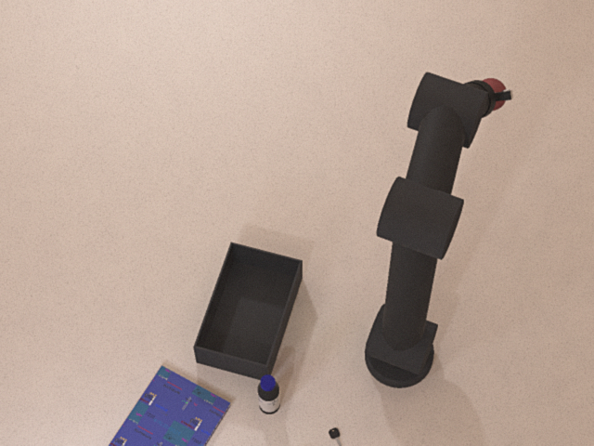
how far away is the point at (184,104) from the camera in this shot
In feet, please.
10.2ft
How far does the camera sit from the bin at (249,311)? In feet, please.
9.3ft
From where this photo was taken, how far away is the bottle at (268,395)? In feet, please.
8.7ft
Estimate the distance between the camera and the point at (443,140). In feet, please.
7.7ft
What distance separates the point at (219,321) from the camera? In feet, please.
9.3ft
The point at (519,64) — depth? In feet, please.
10.3ft
